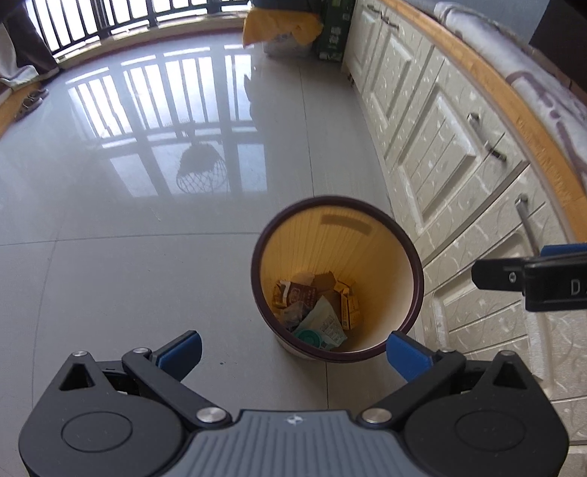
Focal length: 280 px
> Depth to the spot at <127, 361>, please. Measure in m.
Depth: 0.075 m.
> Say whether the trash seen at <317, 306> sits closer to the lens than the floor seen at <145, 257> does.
Yes
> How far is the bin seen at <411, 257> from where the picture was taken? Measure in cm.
Its depth is about 40.2 cm.
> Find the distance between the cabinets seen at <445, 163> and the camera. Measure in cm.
The cabinets seen at <445, 163> sits about 46.8 cm away.
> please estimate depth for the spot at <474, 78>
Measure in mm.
Roughly 315 mm from the viewpoint.
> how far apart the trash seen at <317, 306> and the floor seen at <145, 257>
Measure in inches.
It's about 17.8 in.
